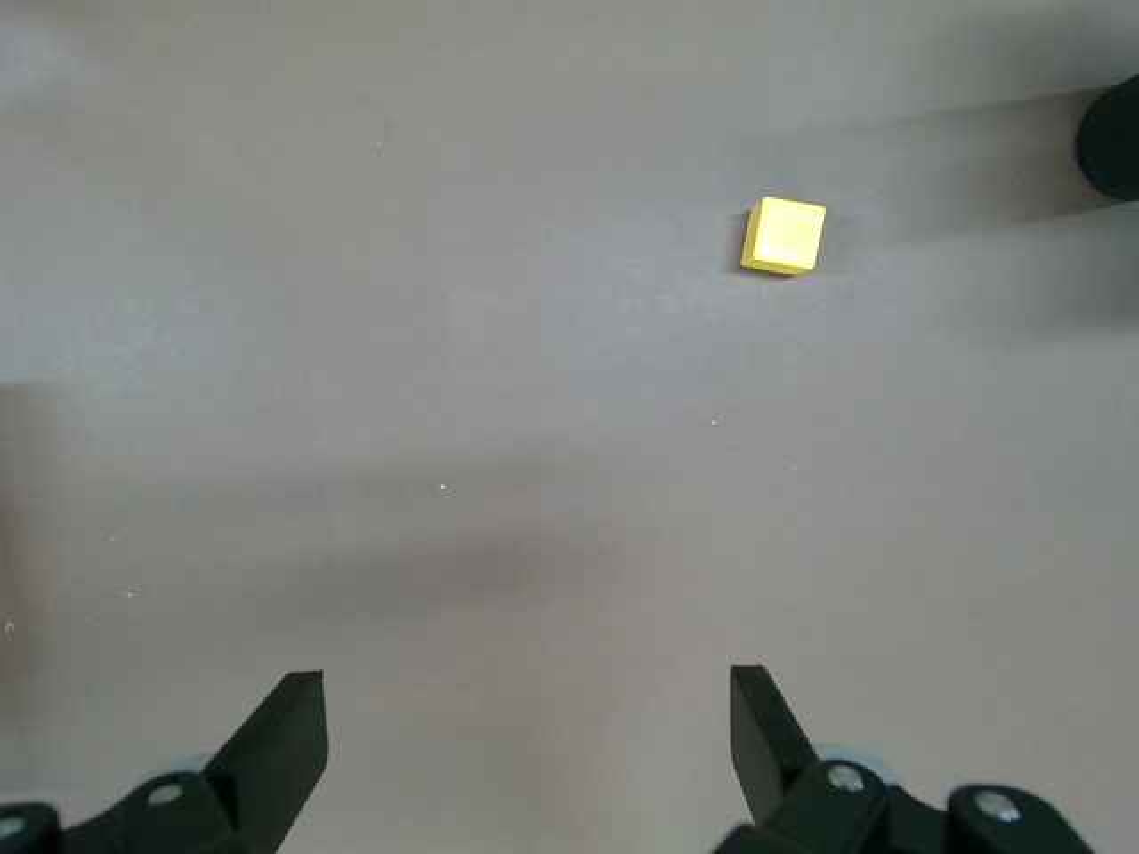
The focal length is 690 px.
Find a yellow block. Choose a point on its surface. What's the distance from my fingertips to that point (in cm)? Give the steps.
Where the fingertips would meet: pixel (528, 680), depth ~ 16.4 cm
Yellow block: pixel (785, 230), depth ~ 52.9 cm
Ahead = object depth - fingertip depth = 52.9 - 16.4 = 36.5 cm
Right of the fingertips ~ 17.4 cm
Down from the fingertips ~ -21.3 cm
Distance = sqrt(ahead**2 + right**2 + down**2) = sqrt(36.5**2 + 17.4**2 + (-21.3)**2) = 45.7 cm
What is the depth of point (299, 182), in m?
0.585
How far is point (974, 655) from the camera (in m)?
0.614
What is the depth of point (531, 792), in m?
0.646
